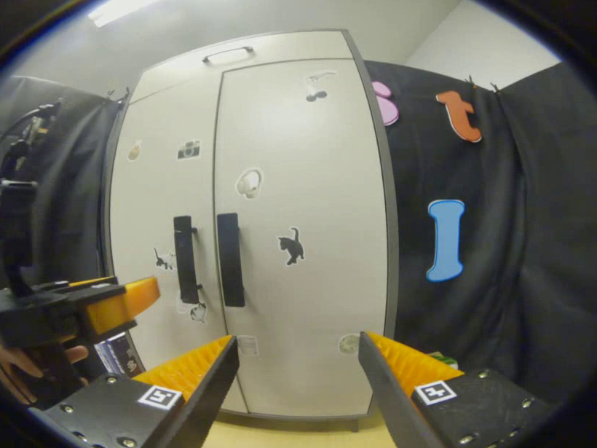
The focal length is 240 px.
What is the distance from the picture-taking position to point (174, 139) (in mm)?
339

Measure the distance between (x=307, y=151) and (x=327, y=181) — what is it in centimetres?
5.8

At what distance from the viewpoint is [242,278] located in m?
0.324

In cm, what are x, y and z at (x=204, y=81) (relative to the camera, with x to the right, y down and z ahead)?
(-17.8, -31.7, 34.2)

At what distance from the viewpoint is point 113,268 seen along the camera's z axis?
331 millimetres

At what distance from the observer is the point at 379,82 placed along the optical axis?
2.139 feet

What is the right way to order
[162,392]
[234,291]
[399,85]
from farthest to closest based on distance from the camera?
[399,85] > [234,291] > [162,392]

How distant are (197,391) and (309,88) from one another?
0.424 metres

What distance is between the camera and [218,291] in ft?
1.063

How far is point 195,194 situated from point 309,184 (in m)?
0.173

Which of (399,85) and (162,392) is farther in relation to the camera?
(399,85)

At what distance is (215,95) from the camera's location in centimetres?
33.7

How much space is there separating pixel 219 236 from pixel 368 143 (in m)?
0.255

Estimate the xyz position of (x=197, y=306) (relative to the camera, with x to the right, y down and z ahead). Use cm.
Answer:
(-16.3, 14.8, 32.7)

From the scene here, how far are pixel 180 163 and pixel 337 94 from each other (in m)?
0.281

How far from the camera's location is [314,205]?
1.033ft

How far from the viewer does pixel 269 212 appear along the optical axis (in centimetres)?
32.2

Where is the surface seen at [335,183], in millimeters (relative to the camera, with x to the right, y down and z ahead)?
(51, -63, 312)

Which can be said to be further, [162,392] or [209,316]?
[209,316]

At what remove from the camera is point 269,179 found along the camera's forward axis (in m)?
0.323

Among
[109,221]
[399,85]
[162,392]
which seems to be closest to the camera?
[162,392]

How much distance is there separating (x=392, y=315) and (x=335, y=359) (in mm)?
122
